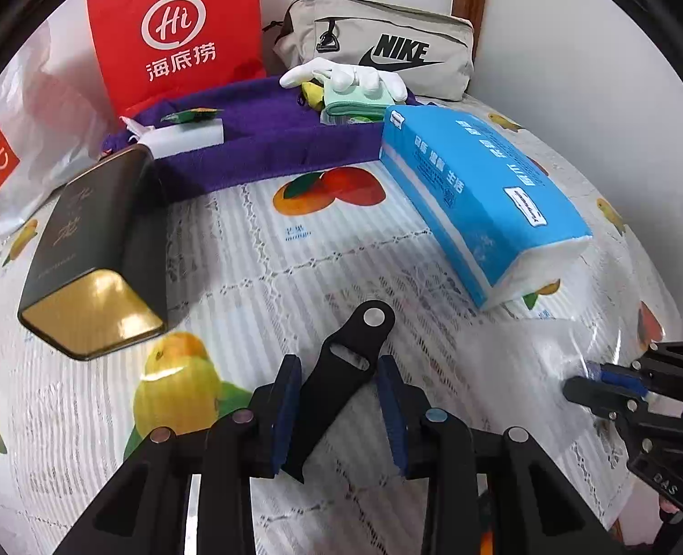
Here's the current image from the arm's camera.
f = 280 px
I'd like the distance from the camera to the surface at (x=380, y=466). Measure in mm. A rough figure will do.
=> 98 millimeters
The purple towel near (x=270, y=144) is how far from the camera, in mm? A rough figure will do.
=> 187 millimeters
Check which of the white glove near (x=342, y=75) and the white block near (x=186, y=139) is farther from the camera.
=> The white glove
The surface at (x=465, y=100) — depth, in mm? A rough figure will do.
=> 412 millimeters
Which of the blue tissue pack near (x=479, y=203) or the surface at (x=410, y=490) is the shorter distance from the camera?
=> The surface at (x=410, y=490)
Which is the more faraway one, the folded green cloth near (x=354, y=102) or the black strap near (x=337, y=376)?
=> The folded green cloth
